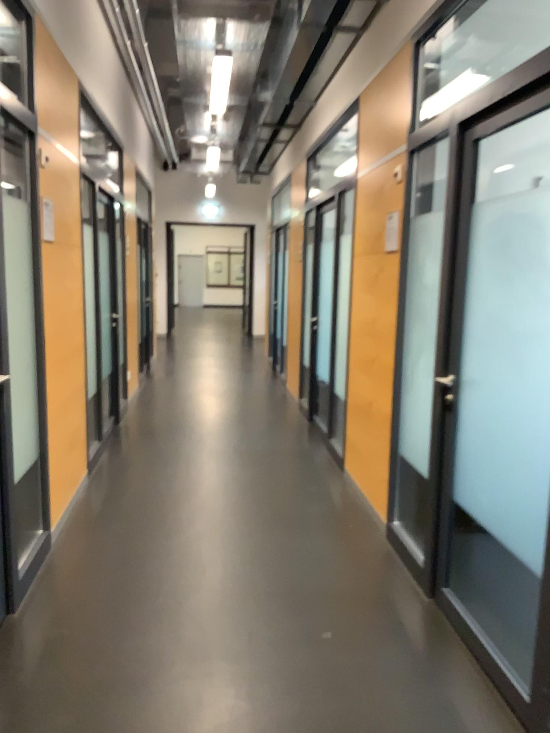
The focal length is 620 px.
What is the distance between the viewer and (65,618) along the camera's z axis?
8.40ft

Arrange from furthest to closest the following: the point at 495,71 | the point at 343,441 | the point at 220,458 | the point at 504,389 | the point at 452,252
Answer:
the point at 220,458 > the point at 343,441 > the point at 495,71 > the point at 452,252 > the point at 504,389

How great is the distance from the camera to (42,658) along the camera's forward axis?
90.7 inches

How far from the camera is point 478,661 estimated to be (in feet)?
7.70

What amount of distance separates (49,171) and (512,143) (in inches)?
104

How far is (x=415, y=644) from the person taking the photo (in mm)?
2471

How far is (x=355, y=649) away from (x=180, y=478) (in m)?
2.19

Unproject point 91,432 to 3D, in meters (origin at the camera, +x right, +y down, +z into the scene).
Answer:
(-1.32, 0.49, 4.43)

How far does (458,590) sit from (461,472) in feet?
2.54

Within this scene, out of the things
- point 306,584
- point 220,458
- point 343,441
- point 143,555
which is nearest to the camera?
point 306,584

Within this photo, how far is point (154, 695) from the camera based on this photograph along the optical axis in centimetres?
211

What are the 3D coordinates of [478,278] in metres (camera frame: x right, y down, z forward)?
(0.80, -0.34, 2.44)

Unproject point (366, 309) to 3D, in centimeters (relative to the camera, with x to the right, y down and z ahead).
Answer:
(54, -33, 368)

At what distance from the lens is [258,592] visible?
2.82 m

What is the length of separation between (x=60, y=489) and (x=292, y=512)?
1372 mm

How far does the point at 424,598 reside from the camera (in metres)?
2.81

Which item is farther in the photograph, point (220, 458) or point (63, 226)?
point (220, 458)

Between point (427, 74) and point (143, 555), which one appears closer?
point (143, 555)

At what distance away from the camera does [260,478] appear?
439cm

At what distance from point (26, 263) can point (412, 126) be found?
2.02 meters

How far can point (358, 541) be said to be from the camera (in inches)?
135

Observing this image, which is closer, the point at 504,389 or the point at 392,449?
the point at 504,389

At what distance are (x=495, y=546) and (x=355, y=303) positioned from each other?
1.60 metres
